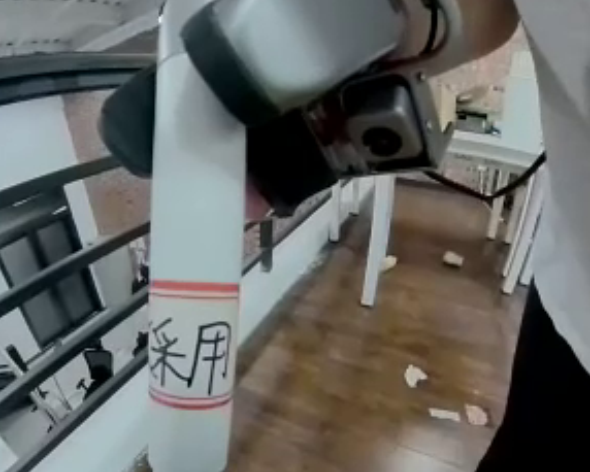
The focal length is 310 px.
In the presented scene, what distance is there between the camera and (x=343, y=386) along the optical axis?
3.271 ft

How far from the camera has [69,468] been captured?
0.470 metres

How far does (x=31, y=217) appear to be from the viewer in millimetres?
4881

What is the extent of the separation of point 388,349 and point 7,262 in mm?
6549

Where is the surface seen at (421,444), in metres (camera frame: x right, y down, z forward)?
(0.411, 0.557, 0.801)

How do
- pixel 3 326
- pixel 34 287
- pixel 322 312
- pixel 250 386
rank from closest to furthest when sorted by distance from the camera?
pixel 34 287 < pixel 250 386 < pixel 322 312 < pixel 3 326

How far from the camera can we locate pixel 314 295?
5.096 feet

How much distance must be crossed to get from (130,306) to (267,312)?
0.779 m

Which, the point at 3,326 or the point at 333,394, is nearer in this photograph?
the point at 333,394

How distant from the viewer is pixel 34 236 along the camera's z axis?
16.302ft

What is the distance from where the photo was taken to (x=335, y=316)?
1.395 metres

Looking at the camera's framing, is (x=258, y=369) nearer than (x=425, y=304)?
Yes

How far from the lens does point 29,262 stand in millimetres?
4857

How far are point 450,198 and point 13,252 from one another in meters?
7.074

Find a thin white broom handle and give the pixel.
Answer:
(192,353)

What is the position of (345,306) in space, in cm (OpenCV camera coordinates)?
(24.0, 31.2, 147.8)

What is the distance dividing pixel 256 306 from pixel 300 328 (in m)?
0.209

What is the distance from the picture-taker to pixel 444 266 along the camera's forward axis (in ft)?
6.477
